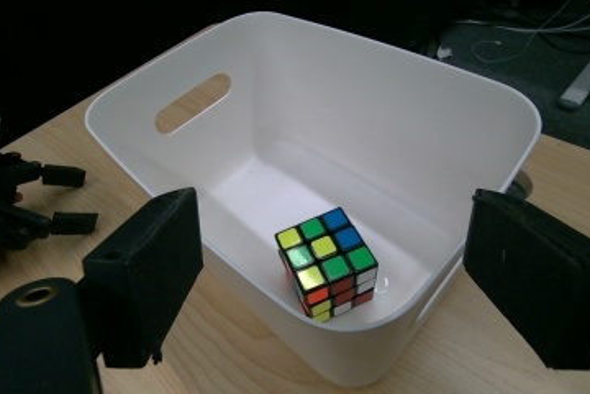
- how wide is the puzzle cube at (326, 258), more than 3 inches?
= No.
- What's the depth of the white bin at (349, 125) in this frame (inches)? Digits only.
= 12.9
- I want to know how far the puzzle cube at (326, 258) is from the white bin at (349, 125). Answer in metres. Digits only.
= 0.136
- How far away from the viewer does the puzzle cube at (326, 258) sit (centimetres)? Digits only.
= 25.0
